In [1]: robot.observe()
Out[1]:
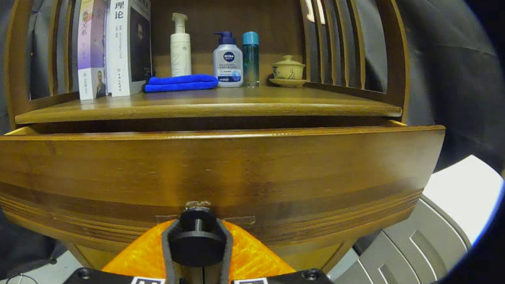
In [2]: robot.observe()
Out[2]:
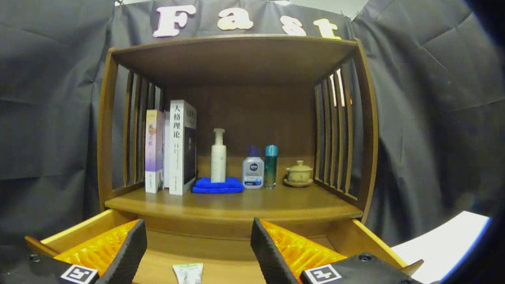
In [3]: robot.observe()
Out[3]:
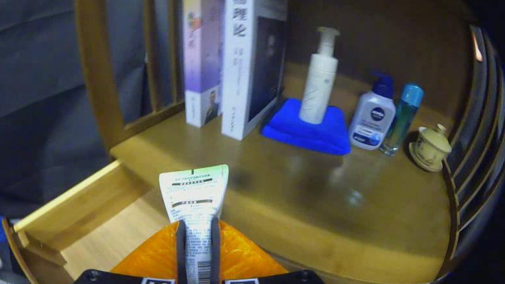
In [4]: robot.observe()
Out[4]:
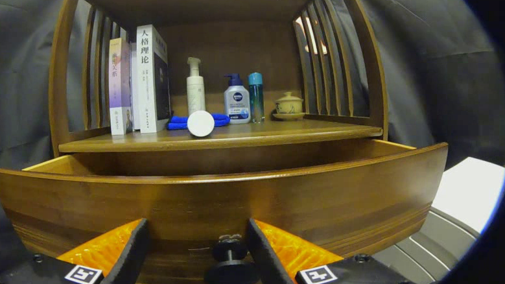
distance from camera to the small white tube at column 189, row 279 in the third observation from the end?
The camera sees the small white tube at column 189, row 279 in the third observation from the end at a depth of 27.8 centimetres.

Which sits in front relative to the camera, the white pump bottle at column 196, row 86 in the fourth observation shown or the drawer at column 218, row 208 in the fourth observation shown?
Comparing the white pump bottle at column 196, row 86 in the fourth observation shown with the drawer at column 218, row 208 in the fourth observation shown, the nearer to the camera is the drawer.

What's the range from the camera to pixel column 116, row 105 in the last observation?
The depth of pixel column 116, row 105 in the last observation is 34.5 centimetres.

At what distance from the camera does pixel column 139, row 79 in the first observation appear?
The estimated depth of pixel column 139, row 79 in the first observation from the camera is 33.6 centimetres.

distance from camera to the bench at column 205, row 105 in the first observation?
Measured from the camera, the bench at column 205, row 105 in the first observation is 19.7 centimetres away.

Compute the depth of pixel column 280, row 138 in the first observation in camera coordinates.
The estimated depth of pixel column 280, row 138 in the first observation from the camera is 14.1 centimetres.

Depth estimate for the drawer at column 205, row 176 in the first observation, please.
The drawer at column 205, row 176 in the first observation has a depth from the camera of 14.2 centimetres.

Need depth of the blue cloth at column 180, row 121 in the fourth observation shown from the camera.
Along the camera's viewing axis, the blue cloth at column 180, row 121 in the fourth observation shown is 41.6 centimetres out.

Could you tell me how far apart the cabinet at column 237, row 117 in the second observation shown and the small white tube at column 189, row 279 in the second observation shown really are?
Going straight from the cabinet at column 237, row 117 in the second observation shown to the small white tube at column 189, row 279 in the second observation shown covers 55.1 centimetres.

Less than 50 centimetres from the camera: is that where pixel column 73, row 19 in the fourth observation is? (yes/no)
Yes

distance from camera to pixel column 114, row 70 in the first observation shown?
The range from the camera to pixel column 114, row 70 in the first observation shown is 27.1 centimetres.

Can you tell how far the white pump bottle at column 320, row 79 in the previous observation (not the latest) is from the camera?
From where the picture was taken, the white pump bottle at column 320, row 79 in the previous observation (not the latest) is about 29.6 centimetres away.

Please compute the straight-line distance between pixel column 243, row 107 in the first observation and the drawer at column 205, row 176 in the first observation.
A straight line from pixel column 243, row 107 in the first observation to the drawer at column 205, row 176 in the first observation would be 9.3 centimetres long.

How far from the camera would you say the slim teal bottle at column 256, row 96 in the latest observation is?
In camera coordinates, the slim teal bottle at column 256, row 96 in the latest observation has a depth of 50.7 centimetres.

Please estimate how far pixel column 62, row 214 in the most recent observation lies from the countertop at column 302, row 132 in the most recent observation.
A string stretched from pixel column 62, row 214 in the most recent observation to the countertop at column 302, row 132 in the most recent observation would measure 31.1 centimetres.

